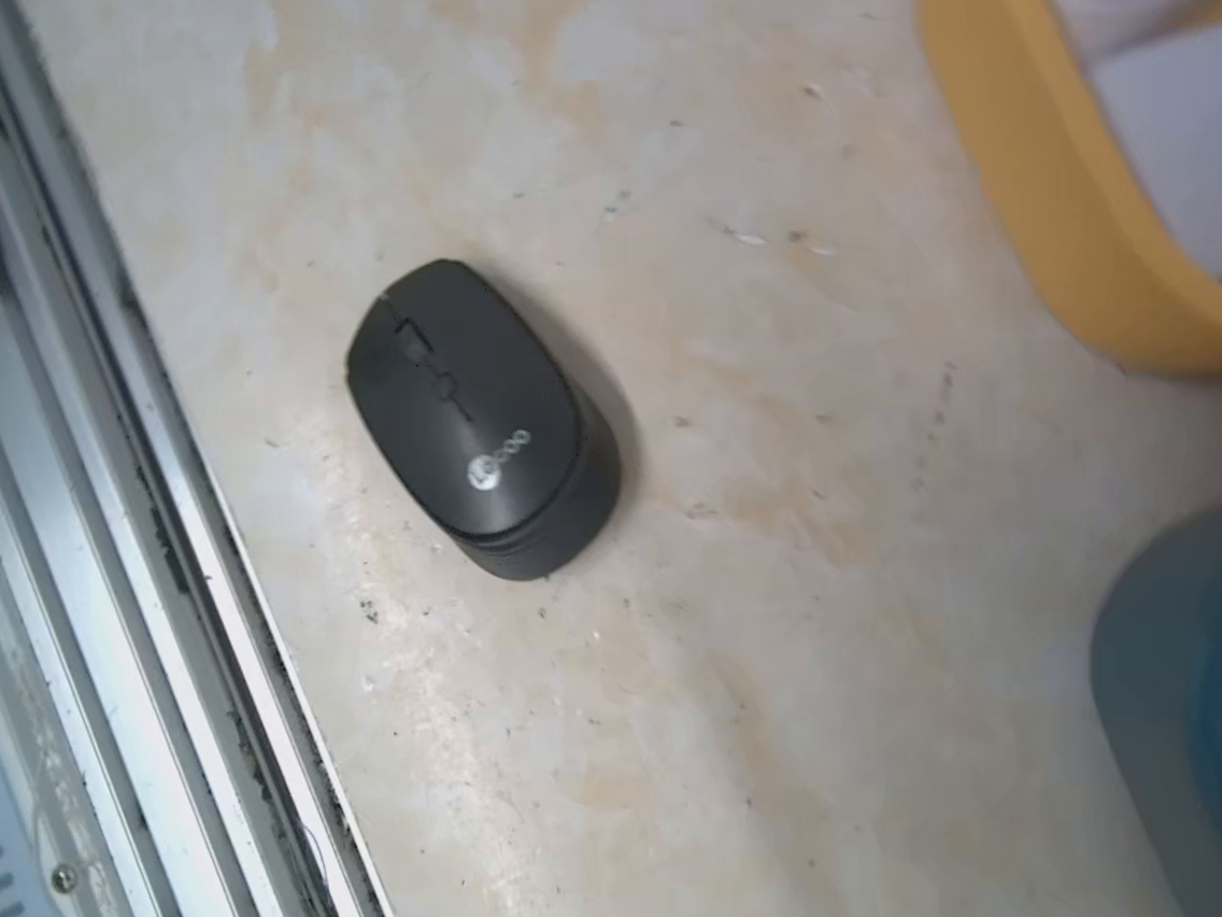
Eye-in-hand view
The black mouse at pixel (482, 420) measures 55 mm across.
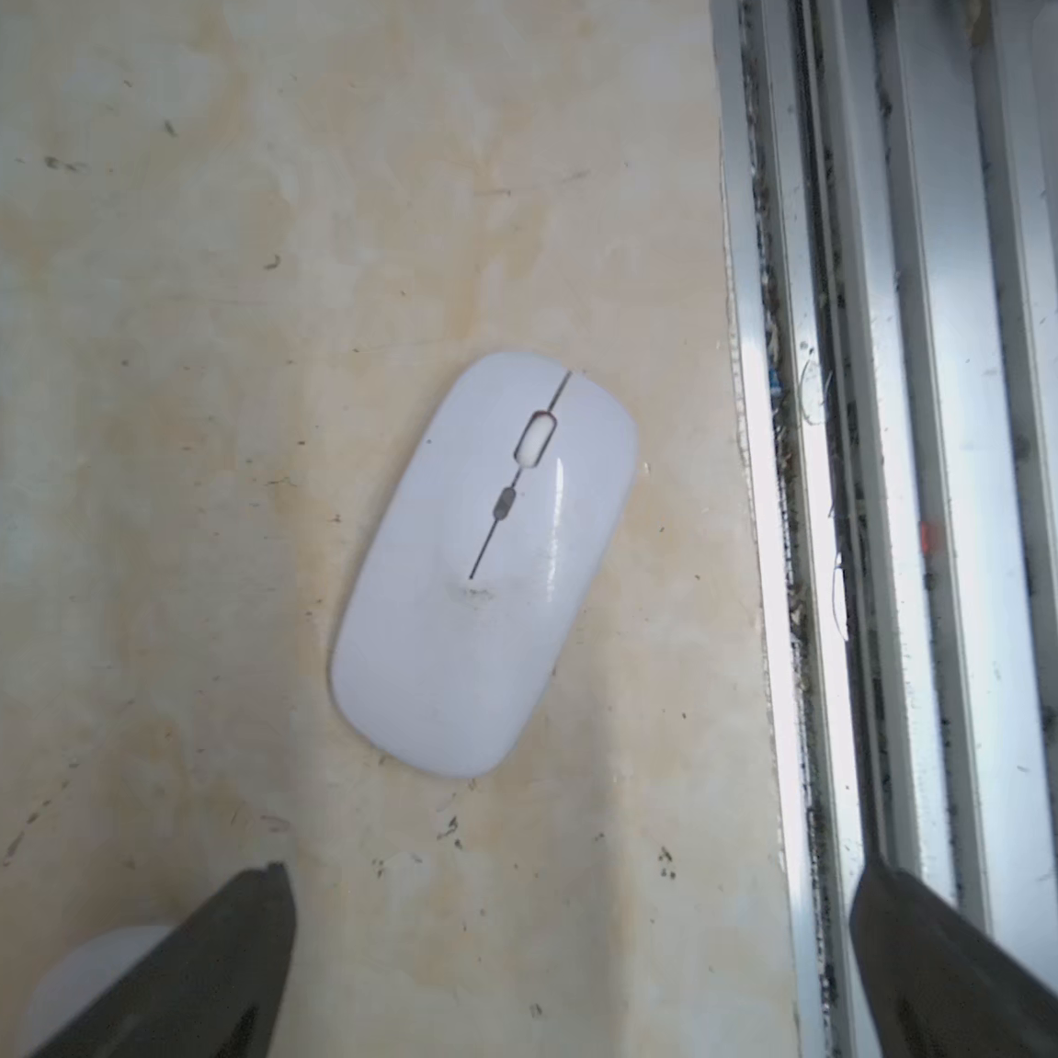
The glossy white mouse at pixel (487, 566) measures 59 mm across.
